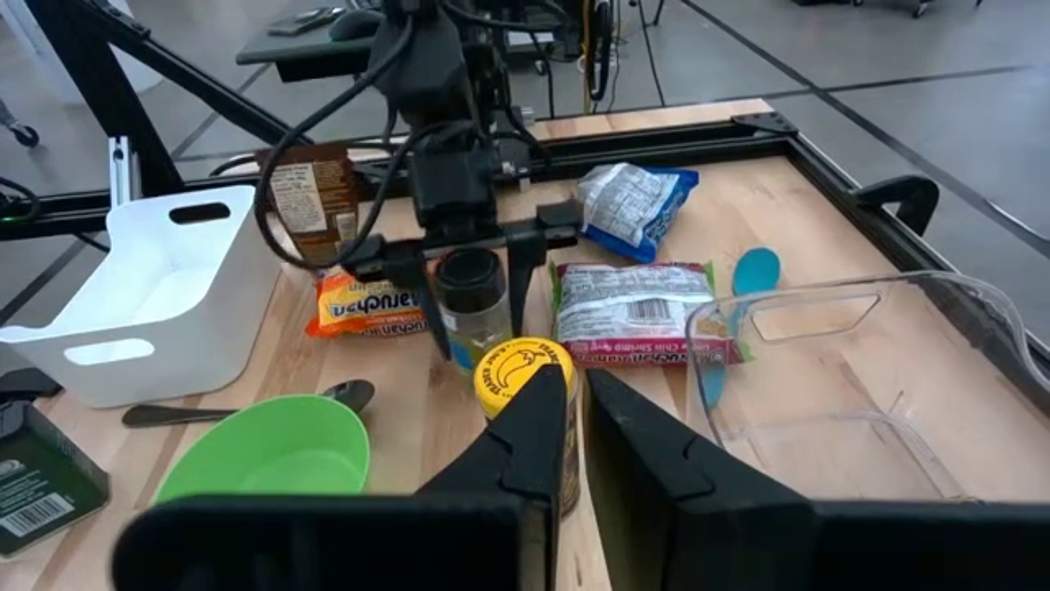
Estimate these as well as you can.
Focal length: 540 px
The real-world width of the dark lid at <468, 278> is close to 4.2 cm.
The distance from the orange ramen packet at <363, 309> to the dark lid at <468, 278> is 14.5 cm.
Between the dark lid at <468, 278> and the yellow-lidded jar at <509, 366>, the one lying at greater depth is the dark lid.
